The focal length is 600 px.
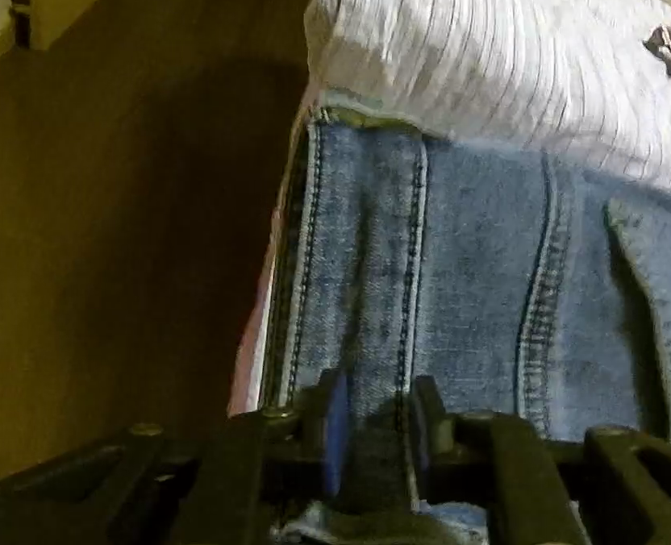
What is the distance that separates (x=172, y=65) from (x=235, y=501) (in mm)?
1497

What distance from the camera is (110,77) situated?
132.7 cm

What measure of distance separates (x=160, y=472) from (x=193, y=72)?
1.473 m

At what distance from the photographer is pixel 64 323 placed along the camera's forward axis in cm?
92.7

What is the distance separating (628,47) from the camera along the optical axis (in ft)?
2.212

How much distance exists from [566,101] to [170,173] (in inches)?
33.66

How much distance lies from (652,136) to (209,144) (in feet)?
3.064

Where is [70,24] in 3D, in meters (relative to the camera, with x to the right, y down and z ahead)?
(-0.729, -0.656, 1.419)

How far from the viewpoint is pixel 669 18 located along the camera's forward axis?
921 mm

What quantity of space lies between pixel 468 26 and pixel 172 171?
2.696ft

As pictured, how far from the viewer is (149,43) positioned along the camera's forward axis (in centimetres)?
145.1

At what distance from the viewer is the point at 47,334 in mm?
904

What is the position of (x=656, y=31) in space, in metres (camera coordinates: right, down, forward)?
(0.522, -0.391, 0.826)

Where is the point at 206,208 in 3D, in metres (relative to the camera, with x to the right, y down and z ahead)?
(-0.254, -0.123, 1.157)

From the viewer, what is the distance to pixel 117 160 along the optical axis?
1176 mm

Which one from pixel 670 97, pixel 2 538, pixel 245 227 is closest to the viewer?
pixel 2 538

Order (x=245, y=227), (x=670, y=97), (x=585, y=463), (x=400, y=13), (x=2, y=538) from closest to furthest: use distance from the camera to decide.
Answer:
1. (x=2, y=538)
2. (x=585, y=463)
3. (x=400, y=13)
4. (x=670, y=97)
5. (x=245, y=227)

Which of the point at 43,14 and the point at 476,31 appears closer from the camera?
the point at 476,31

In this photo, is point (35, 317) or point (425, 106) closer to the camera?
point (425, 106)

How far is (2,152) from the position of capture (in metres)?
1.100

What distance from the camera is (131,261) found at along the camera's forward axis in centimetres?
103.7

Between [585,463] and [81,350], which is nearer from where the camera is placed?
[585,463]

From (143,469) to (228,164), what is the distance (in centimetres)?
120.9
